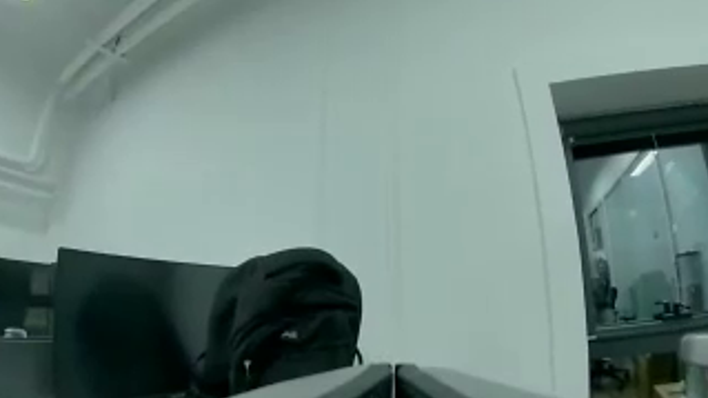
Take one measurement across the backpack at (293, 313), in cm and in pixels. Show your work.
Real size ~ 29.8 cm
Endpoints: (206, 335), (359, 297)
Size in the image = sqrt((359 - 206)**2 + (335 - 297)**2) = 158 px
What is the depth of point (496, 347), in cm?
92.3
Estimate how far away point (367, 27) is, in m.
1.430
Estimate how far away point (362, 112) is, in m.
1.314
